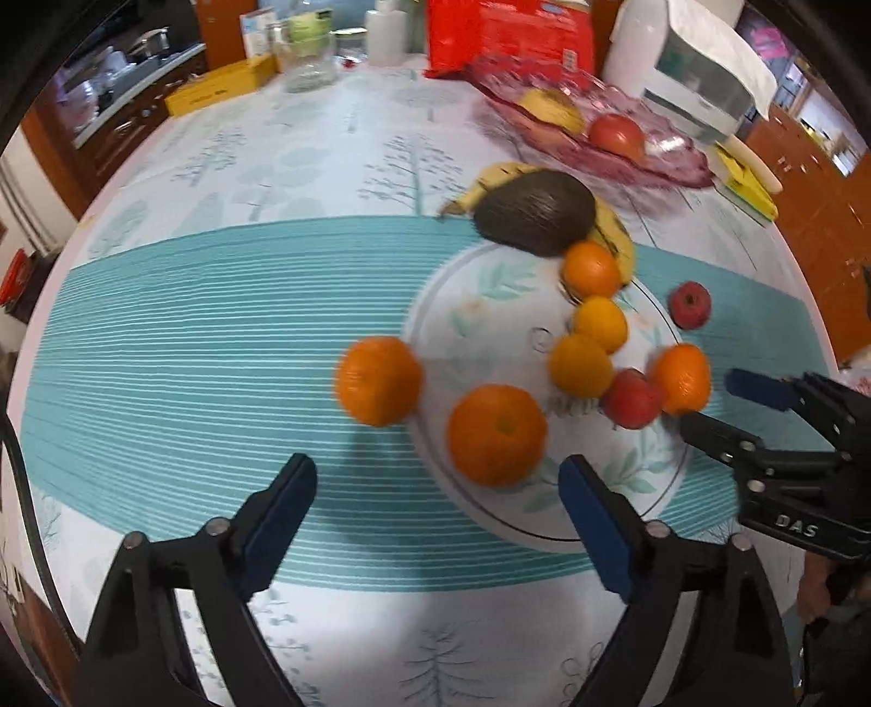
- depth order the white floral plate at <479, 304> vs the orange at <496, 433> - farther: The white floral plate
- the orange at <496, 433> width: 4.4 centimeters
